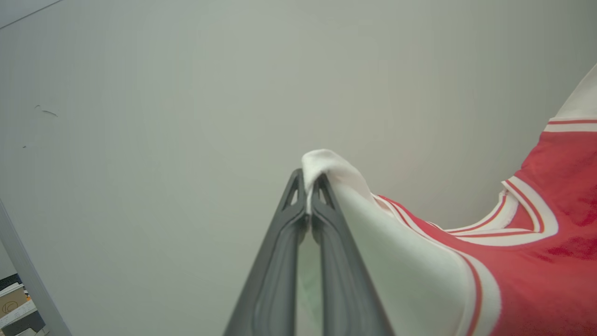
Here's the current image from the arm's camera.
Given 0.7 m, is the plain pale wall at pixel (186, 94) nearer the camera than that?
yep
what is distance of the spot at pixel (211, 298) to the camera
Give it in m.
In camera coordinates, the spot at pixel (211, 298) has a depth of 0.321 m.
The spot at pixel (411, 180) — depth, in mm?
The camera sees the spot at pixel (411, 180) at a depth of 343 mm.
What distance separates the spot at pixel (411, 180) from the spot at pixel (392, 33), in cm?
A straight line from the spot at pixel (411, 180) to the spot at pixel (392, 33) would be 22.7 cm long.
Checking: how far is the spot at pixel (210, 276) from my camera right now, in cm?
Measured from the camera, the spot at pixel (210, 276) is 32.1 cm away.
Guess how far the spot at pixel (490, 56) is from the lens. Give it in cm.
The camera sees the spot at pixel (490, 56) at a depth of 35.9 cm.
